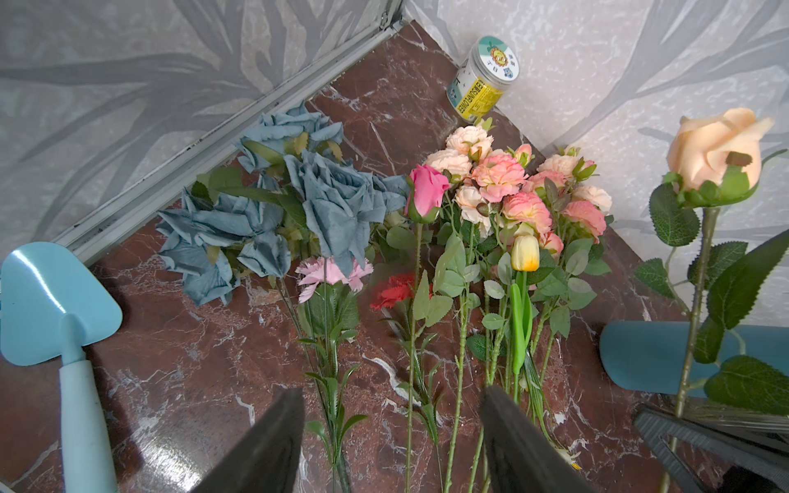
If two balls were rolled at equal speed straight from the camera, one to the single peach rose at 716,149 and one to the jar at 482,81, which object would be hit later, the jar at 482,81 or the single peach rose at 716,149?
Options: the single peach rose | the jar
the jar
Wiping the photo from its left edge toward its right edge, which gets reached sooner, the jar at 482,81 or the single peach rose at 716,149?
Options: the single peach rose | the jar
the jar
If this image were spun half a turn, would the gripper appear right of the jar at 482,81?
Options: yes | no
yes
